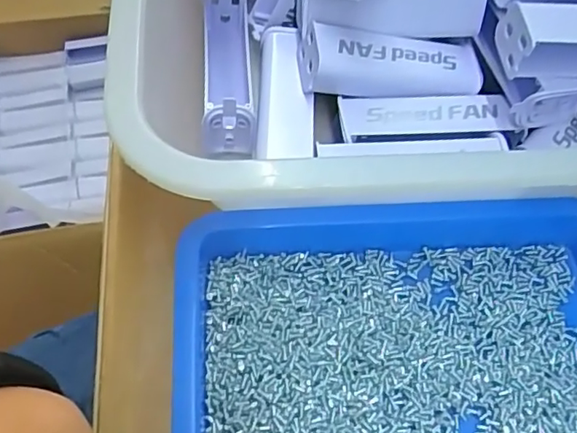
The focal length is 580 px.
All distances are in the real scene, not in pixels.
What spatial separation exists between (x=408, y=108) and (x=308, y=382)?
15.4 cm

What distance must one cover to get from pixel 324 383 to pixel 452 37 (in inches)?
7.85

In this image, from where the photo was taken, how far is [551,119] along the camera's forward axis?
30.8cm

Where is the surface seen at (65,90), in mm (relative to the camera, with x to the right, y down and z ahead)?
(-325, -183, 841)

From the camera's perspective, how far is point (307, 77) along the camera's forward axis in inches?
12.24

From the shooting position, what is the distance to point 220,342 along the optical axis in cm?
25.8

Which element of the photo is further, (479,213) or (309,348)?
(479,213)

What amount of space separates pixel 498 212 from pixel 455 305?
51 mm

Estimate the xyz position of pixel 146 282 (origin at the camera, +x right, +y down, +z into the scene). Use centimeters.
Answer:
(-7.2, 3.4, 29.5)

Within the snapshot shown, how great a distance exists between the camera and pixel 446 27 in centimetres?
31.7

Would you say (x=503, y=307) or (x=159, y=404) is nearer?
(x=159, y=404)

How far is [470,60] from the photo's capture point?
32.5 centimetres

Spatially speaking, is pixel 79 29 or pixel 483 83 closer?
pixel 483 83

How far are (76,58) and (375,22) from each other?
662 mm

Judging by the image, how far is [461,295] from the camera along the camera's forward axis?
286mm

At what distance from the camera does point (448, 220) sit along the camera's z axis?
28.6 centimetres

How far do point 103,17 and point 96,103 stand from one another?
12.6 centimetres

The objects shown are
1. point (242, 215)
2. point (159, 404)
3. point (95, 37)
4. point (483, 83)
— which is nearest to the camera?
point (159, 404)

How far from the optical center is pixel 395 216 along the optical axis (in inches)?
11.16

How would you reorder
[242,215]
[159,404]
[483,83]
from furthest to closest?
[483,83] > [242,215] > [159,404]

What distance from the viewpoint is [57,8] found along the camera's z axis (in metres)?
0.860

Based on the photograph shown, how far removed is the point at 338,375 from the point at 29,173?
0.648 metres

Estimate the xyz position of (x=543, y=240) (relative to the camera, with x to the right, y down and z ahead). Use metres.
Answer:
(0.132, 0.012, 0.299)
